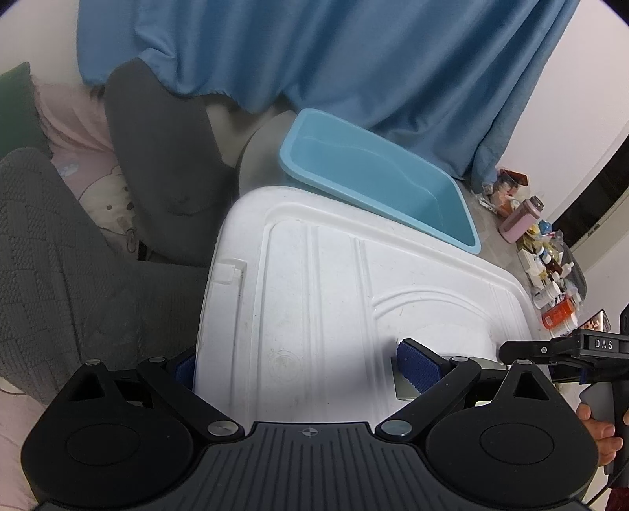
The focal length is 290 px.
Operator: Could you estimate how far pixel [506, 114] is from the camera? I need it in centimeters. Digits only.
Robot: 73.0
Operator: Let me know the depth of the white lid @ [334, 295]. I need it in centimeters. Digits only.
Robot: 15.8
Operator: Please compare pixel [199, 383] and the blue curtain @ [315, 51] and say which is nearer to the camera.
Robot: pixel [199, 383]
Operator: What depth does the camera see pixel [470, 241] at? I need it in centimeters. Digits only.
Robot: 40.4
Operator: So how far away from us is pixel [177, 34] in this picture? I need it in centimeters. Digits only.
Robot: 57.6
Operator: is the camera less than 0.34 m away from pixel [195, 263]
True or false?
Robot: false
